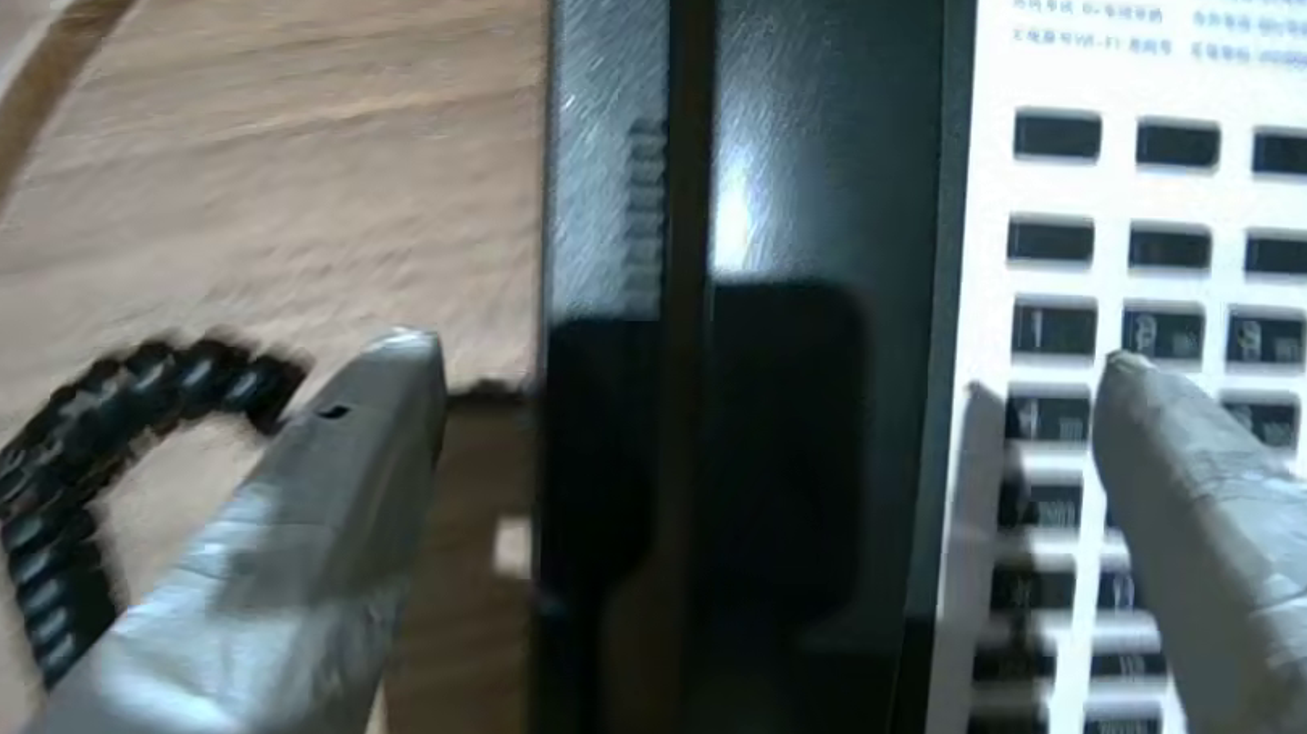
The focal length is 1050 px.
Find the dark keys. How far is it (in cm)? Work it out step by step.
Pixel: (1154, 250)
Opposite edges: (1130, 248), (1209, 248)
Span in pixels = 1209 − 1130 = 79 px
Physical span ≈ 1.5 cm
Depth = focal length × physical span ÷ span in pixels = 1050 × 1.5 ÷ 79 = 19.9 cm
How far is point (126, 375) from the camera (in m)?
0.20
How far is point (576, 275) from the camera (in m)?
0.18
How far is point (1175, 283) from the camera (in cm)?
18.5
